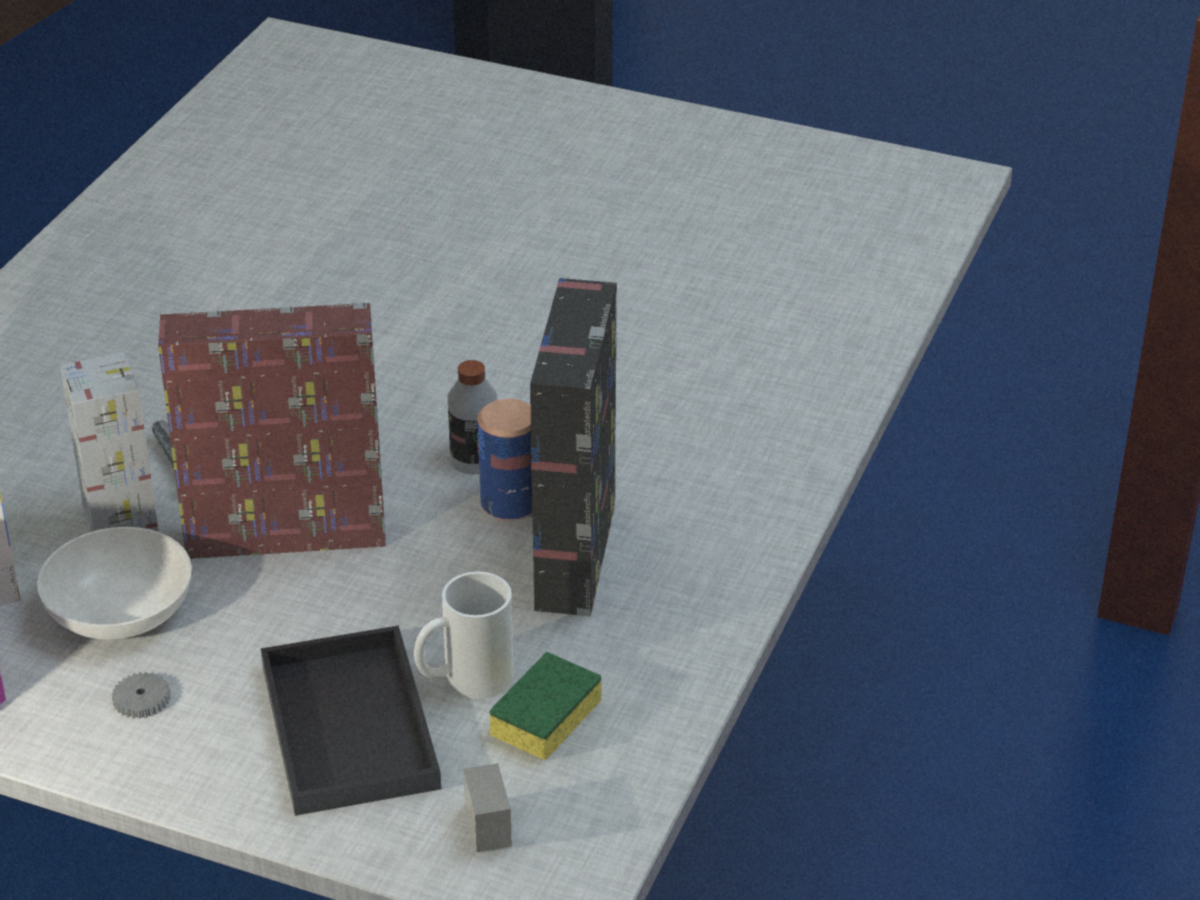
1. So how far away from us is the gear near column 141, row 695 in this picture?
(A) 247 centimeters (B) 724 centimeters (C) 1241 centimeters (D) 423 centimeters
A
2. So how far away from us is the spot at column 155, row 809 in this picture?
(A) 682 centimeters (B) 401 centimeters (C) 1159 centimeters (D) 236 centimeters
D
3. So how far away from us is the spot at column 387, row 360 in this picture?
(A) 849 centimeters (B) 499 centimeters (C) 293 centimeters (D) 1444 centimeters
C
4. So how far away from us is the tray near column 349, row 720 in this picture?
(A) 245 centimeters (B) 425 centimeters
A
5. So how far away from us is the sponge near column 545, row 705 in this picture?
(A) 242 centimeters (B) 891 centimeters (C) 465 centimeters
A
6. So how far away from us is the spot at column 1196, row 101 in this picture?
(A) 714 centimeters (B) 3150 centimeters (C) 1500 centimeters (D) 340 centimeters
D
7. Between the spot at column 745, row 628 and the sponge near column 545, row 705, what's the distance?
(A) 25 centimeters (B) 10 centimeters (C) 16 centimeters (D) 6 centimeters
A
